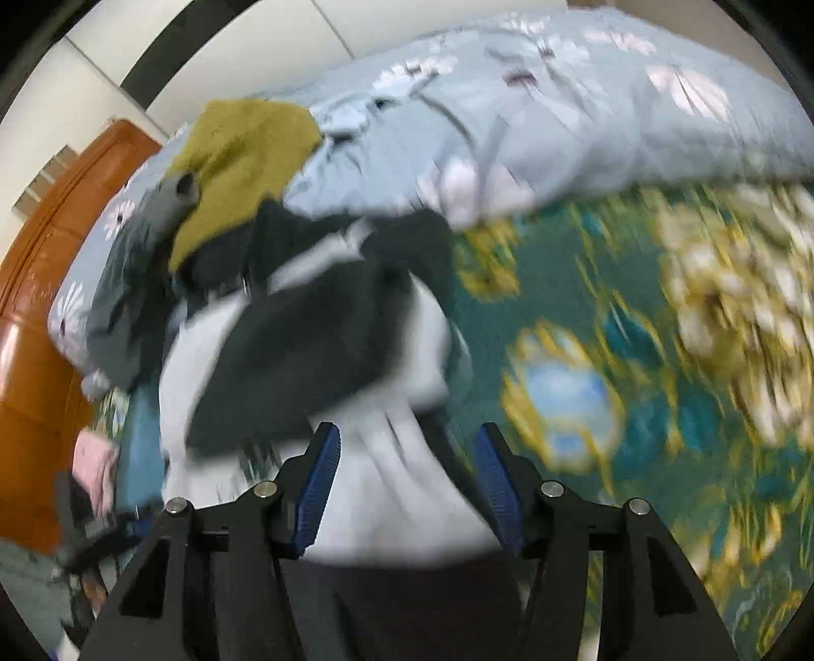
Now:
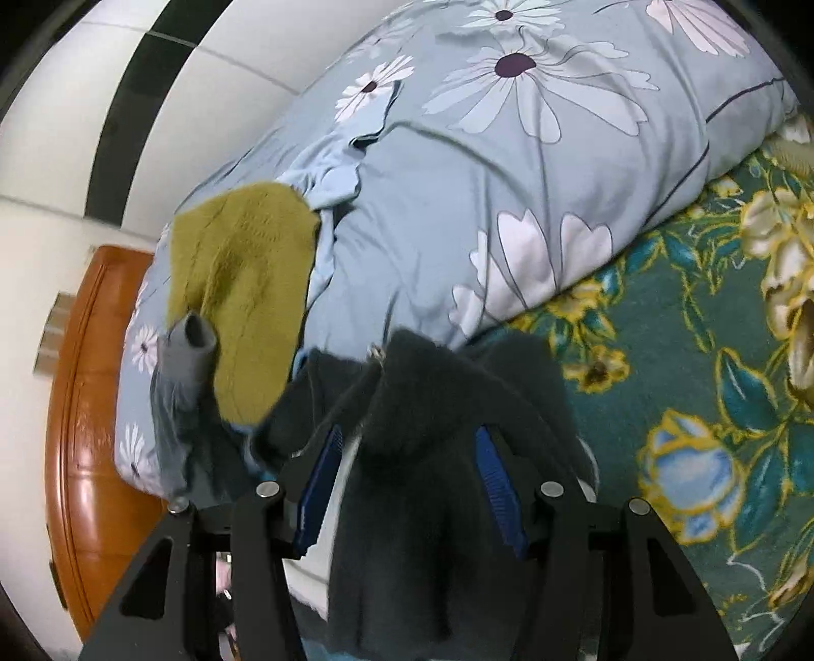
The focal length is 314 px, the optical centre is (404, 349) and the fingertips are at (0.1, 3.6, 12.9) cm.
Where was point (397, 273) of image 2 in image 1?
[361, 183]
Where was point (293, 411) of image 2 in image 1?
[225, 253]
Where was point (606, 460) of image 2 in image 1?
[479, 357]
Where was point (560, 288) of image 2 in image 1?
[482, 221]
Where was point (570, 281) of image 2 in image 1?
[491, 218]
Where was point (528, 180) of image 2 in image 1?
[484, 144]
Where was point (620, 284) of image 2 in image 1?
[533, 234]
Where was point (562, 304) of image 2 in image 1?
[480, 236]
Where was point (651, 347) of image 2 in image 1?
[545, 281]
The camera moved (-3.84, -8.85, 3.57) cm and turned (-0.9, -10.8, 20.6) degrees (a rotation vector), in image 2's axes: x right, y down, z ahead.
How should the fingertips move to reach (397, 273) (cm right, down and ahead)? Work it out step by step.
Match in image 1: (361, 183)
Lens distortion: too large to triangulate
Estimated depth ≈ 24.0 cm
Right of the camera ≈ -0.6 cm
Down from the camera ≈ -6.0 cm
From the fingertips = (right, down, depth) − fingertips = (-0.6, -6.0, 24.0) − (0.1, 3.6, 12.9) = (-0.7, -9.6, 11.1) cm
Is that point where the fingertips would close? no
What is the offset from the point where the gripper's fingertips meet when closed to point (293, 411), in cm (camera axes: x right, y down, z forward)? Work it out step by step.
Match in image 1: (225, 253)
Lens distortion: large, but it has little effect on this depth
With the camera's turn undone = (225, 253) rotated by (0.9, 10.8, -20.6) degrees = (275, 310)
Parallax in y = 310 − 411 = -101 px
Pixels from centre = 310 − 349 = -39 px
Depth = (focal length × move down − pixels from centre × move ahead) ÷ parallax = (314 × (-8.85) − (-39) × 3.57) ÷ (-101) = (-2778.9 − (-139.23)) ÷ (-101) = -2639.67 ÷ (-101) = 26.1 cm
Right of the camera ≈ -9.8 cm
Down from the camera ≈ 5.4 cm
From the fingertips = (right, down, depth) − fingertips = (-9.8, 5.4, 26.1) − (0.1, 3.6, 12.9) = (-9.9, 1.8, 13.2) cm
Is that point where the fingertips would close? no
